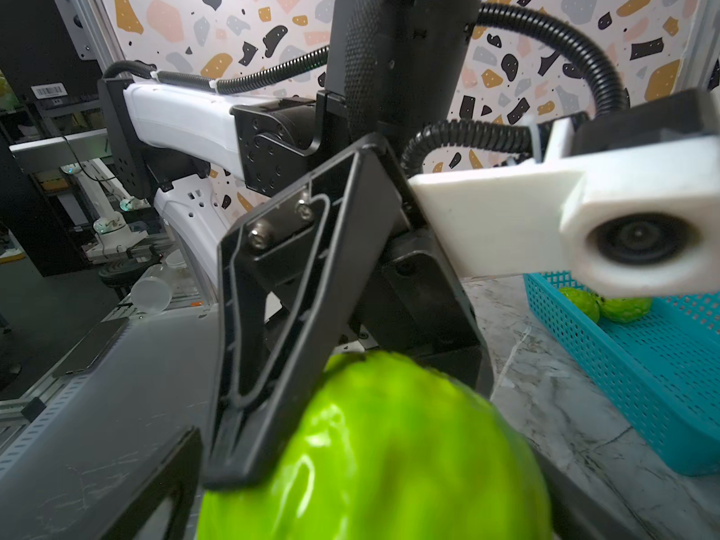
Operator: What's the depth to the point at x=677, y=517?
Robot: ~30.4cm
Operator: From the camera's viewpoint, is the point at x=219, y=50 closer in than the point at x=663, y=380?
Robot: no
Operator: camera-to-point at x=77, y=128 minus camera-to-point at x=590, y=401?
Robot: ~25.1cm
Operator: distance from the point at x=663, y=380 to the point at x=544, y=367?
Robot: ~13.7cm
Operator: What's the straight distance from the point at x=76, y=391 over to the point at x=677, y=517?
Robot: ~86.9cm
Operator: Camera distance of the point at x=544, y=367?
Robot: ~46.4cm
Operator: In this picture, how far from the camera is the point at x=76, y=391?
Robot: ~54.5cm
